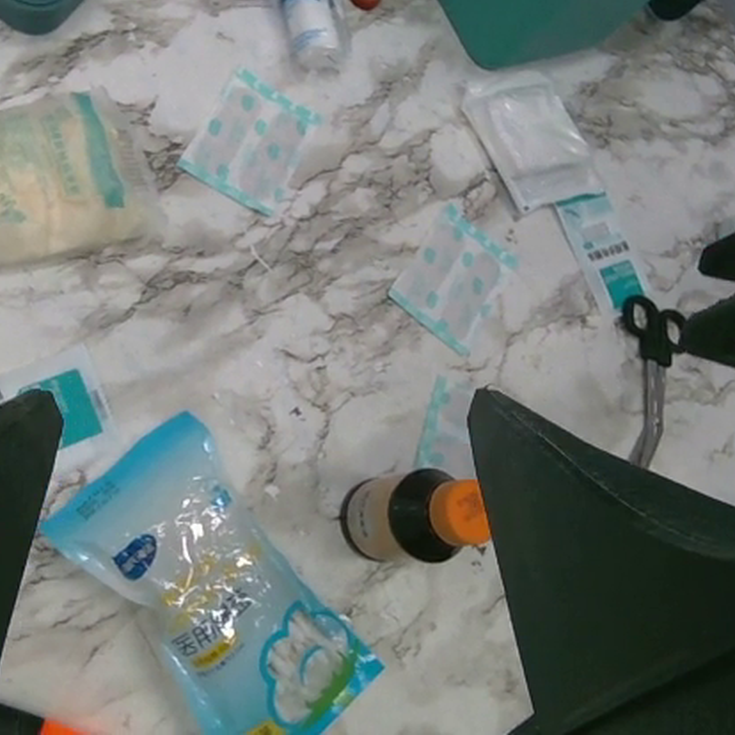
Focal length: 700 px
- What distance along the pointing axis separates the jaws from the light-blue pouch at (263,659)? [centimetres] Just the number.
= 0.5
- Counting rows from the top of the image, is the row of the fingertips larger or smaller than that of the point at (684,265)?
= larger
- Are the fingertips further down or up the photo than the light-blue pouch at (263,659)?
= up
